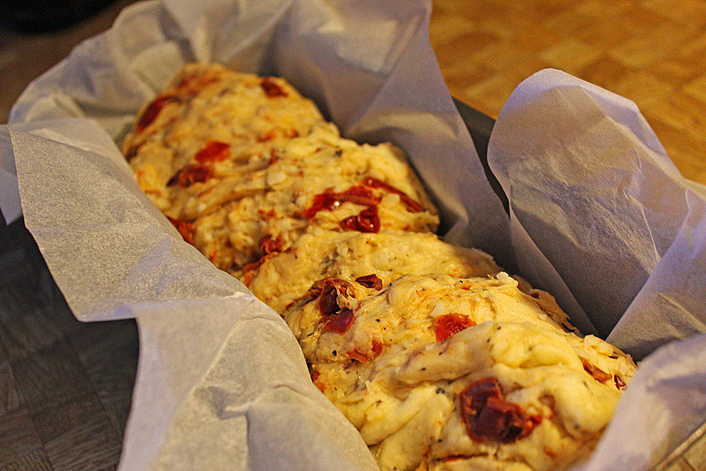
<question>Quick one: depth of the baked bread at column 264, row 168?
A: 0.074m
B: 0.330m
C: 0.157m</question>
<answer>B: 0.330m</answer>
